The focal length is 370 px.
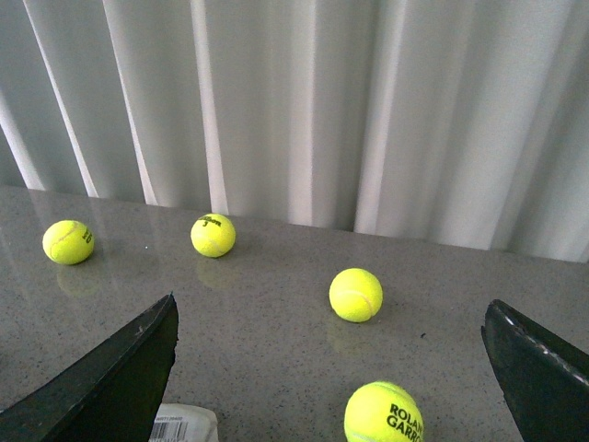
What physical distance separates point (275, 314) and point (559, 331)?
371 millimetres

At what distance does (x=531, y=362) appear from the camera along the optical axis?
0.267 ft

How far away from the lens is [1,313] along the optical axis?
1.562 feet

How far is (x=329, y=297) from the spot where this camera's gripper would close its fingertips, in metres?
0.427

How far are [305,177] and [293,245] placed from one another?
0.119 meters

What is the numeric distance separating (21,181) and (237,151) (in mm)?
530

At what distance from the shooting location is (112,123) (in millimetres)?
674

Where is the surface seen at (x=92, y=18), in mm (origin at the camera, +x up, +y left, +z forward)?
(327, 320, 574)

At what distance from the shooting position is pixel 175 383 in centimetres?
39.3

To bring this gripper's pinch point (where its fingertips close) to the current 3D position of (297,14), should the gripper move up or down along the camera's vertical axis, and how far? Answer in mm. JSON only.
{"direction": "up", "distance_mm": 319}

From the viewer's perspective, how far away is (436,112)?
552mm

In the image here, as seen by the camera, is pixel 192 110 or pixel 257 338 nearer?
pixel 257 338

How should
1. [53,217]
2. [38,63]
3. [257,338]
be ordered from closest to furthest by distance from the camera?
[257,338] < [38,63] < [53,217]

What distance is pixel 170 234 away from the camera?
0.651 metres

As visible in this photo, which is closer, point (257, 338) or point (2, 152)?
point (257, 338)

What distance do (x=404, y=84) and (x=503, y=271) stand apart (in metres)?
0.334

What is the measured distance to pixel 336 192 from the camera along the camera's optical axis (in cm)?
65.7

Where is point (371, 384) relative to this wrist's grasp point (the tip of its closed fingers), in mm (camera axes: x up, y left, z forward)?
(-120, -61, 227)

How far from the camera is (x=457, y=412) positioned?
37.1 centimetres

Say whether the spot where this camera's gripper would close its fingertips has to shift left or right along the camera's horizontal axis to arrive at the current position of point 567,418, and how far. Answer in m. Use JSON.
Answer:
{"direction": "right", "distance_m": 0.047}

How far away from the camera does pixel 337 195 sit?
2.172 ft

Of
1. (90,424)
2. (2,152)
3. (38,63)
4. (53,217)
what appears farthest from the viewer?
(2,152)

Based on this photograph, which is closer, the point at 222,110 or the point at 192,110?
the point at 222,110

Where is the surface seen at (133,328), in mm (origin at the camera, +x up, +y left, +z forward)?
(-23, 36, 82)

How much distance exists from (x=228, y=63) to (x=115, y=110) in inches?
9.71

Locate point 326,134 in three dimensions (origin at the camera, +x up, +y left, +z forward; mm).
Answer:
(145, -50, 588)

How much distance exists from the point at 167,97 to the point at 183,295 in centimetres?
34.5
